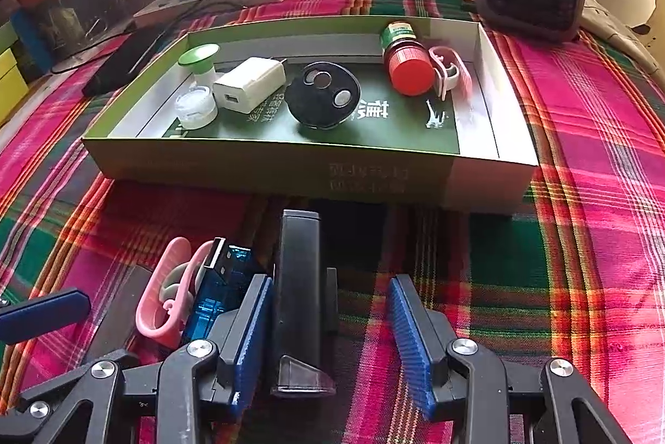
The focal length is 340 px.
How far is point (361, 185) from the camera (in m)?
0.15
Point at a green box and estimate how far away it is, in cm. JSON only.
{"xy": [275, 166], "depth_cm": 14.7}
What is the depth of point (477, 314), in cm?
11.7
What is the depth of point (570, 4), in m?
0.22
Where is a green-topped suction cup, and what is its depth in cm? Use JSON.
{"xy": [199, 59], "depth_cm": 21.3}
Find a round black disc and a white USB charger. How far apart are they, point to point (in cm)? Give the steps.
Round black disc: at (323, 95), depth ≈ 18.5 cm
White USB charger: at (250, 84), depth ≈ 19.9 cm
Offset in the image plane ≈ 4.8 cm
Depth offset = 19.9 - 18.5 = 1.4 cm
Total distance = sqrt(offset in the image plane^2 + depth offset^2) = sqrt(4.8^2 + 1.4^2) = 5.0 cm
